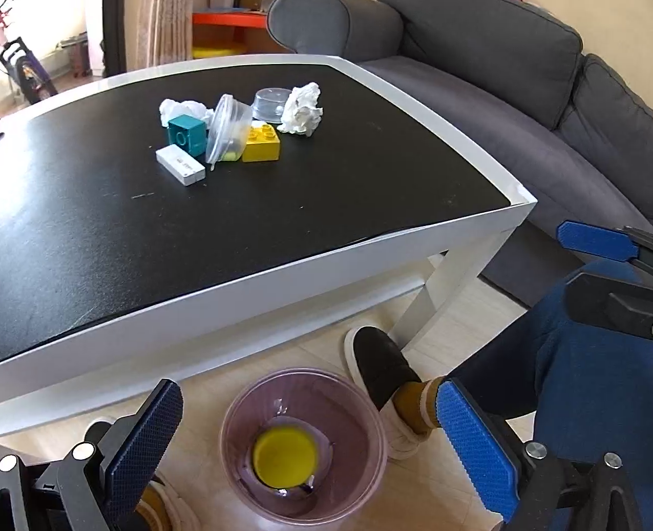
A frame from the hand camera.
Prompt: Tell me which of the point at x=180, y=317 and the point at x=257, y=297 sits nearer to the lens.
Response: The point at x=180, y=317.

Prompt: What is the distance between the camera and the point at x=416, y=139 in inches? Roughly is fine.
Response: 14 inches.

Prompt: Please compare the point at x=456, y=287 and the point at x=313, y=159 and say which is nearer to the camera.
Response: The point at x=313, y=159.

